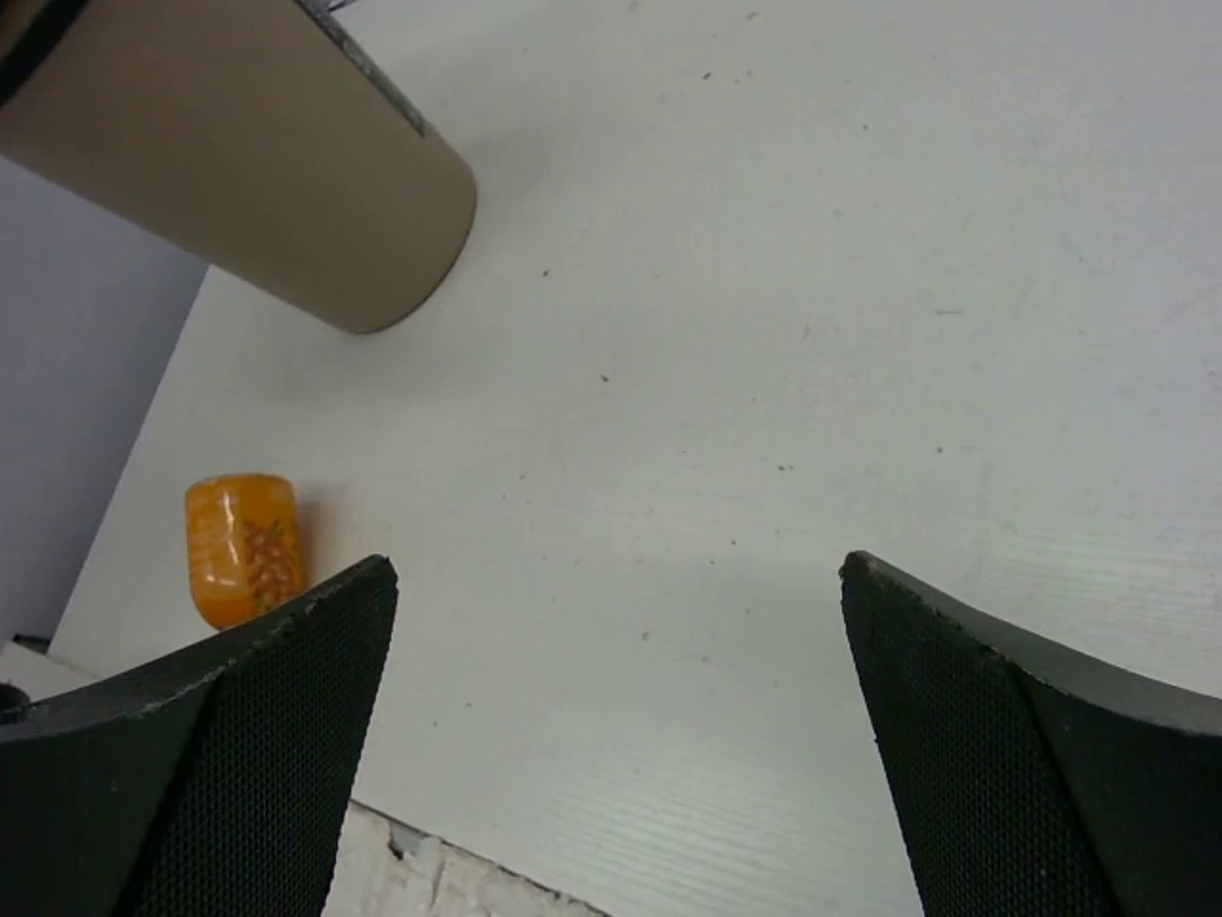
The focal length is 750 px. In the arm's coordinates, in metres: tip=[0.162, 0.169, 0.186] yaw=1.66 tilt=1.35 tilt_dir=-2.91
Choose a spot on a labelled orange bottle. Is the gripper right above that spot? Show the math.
Labelled orange bottle: pixel (243, 545)
Where the gripper would land: (869, 683)
Offset right in the image ~ -0.336 m
Offset up in the image ~ 0.099 m
Image right, in the arm's axes = (cos(yaw), sin(yaw)) = (cos(1.66), sin(1.66)) = (-0.089, 0.996)
Image up, in the arm's axes = (-sin(yaw), cos(yaw)) = (-0.996, -0.089)
Move = offset right * image right + offset up * image up = -0.336 * (-0.089, 0.996) + 0.099 * (-0.996, -0.089) = (-0.069, -0.343) m
New position = tip + move = (0.162, 0.169) + (-0.069, -0.343) = (0.093, -0.174) m
Distance to move = sqrt((-0.069)**2 + (-0.343)**2) = 0.350 m
Lined up (within 0.02 m)? 0.350 >= 0.02, so no
